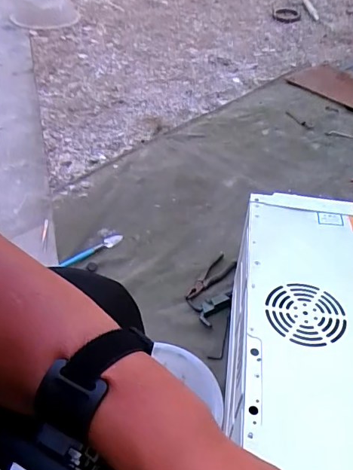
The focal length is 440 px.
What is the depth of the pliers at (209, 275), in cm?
105.1
